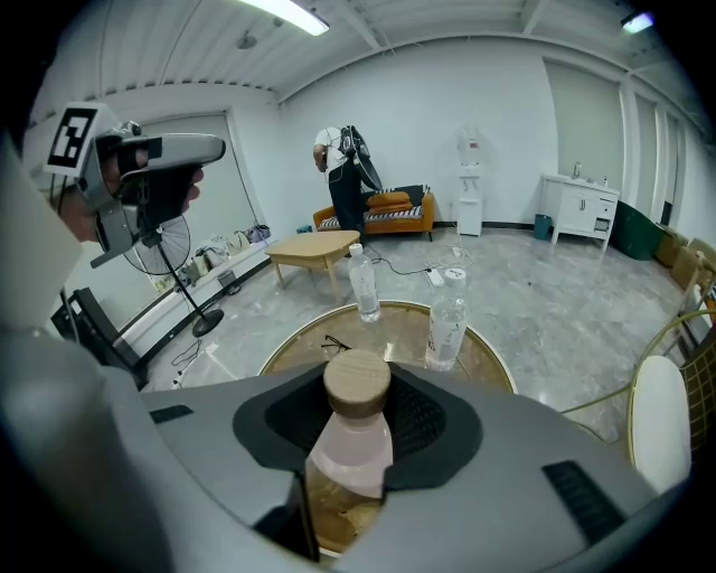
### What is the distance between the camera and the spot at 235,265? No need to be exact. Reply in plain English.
Estimated at 2.1 meters.

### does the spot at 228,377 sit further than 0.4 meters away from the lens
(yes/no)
yes

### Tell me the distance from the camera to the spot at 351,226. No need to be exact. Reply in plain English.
The spot at 351,226 sits about 1.9 meters away.

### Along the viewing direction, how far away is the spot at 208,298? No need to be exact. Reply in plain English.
The camera is 1.8 meters from the spot at 208,298.

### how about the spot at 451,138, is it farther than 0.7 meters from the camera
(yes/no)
yes

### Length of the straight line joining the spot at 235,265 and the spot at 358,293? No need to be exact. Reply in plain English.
About 2.5 meters.

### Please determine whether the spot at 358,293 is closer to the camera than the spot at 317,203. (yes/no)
yes

